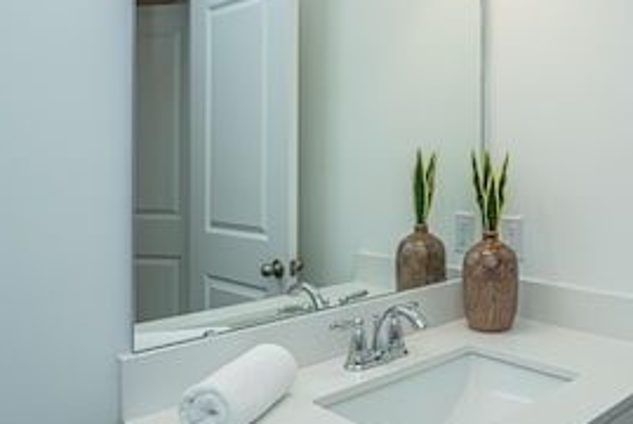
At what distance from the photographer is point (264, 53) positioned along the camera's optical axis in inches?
48.5

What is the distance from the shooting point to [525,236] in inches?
59.3

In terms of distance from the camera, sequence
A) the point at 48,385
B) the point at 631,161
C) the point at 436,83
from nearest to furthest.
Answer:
the point at 48,385 → the point at 631,161 → the point at 436,83

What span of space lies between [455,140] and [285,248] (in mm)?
541

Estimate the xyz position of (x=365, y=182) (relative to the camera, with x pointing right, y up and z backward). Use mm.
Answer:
(126, 71, -1415)

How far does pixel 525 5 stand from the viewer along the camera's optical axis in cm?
145

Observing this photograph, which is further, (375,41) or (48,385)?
(375,41)

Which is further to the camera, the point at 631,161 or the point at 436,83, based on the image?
the point at 436,83

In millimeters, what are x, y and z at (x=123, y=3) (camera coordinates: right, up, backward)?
(-301, 347, -1065)

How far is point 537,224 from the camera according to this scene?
1474 mm

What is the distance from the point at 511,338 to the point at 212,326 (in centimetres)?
67

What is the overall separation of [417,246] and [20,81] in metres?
0.87

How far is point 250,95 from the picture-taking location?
123 cm

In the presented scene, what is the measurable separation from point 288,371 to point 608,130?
0.86 metres

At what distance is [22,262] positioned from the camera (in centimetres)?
102

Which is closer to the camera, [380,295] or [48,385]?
[48,385]

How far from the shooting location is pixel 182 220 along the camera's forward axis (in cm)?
115

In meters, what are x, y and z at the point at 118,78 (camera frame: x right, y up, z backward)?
(-0.31, 0.22, -1.07)

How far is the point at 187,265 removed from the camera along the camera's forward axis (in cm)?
116

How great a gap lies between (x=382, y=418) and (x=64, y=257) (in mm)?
615

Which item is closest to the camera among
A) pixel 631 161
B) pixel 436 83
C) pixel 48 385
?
pixel 48 385

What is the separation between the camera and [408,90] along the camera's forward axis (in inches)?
57.7

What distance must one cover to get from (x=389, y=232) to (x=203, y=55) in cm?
60
